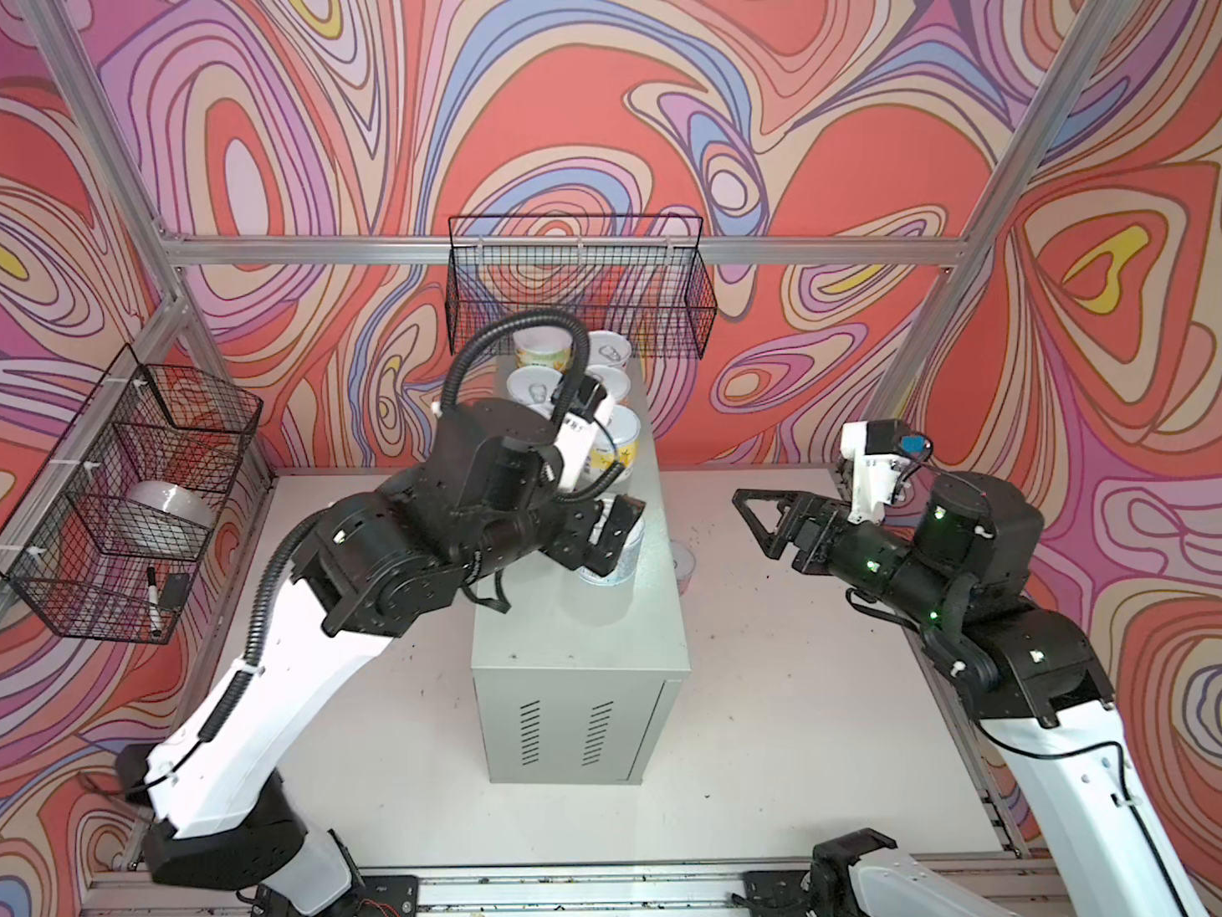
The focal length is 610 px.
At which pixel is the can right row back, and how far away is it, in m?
(684, 560), 1.024 m
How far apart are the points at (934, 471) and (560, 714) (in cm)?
79.7
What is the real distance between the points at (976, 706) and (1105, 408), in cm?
52.1
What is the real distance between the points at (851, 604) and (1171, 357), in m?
0.473
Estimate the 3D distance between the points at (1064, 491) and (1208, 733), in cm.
29.7
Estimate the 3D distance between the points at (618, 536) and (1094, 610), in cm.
65.8
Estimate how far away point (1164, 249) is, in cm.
65.2
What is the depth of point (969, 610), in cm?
44.5
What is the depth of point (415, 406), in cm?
116.5
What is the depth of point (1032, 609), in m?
0.455
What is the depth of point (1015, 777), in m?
0.430
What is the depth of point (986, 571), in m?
0.428
